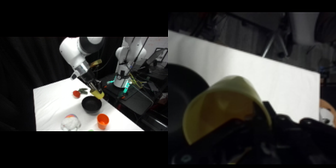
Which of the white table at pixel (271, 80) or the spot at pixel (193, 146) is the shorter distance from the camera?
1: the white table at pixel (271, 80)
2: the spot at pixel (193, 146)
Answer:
2
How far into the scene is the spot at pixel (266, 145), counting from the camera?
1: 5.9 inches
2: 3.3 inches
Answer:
2
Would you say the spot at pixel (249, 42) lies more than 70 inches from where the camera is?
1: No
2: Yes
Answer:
1
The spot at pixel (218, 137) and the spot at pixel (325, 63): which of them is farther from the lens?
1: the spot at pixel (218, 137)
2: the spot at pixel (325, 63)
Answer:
2
